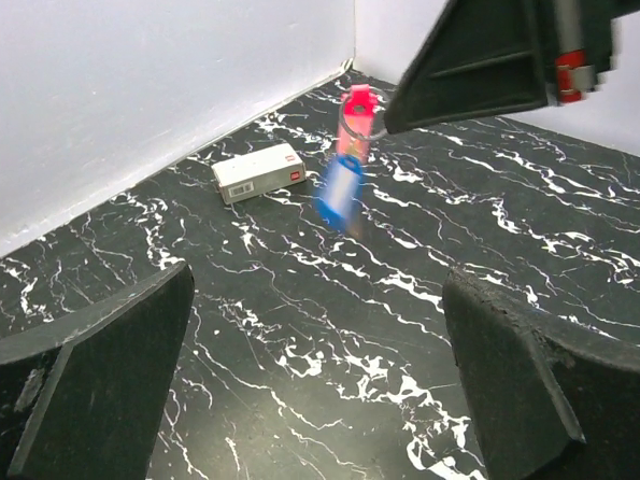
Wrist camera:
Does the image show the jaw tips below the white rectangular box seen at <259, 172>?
Yes.
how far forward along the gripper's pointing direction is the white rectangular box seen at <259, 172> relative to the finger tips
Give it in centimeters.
The white rectangular box seen at <259, 172>: 32 centimeters.
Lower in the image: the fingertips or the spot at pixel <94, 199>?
In the image, the fingertips appear lower than the spot at pixel <94, 199>.
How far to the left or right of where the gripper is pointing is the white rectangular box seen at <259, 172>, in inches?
Looks like 3 inches to the left.
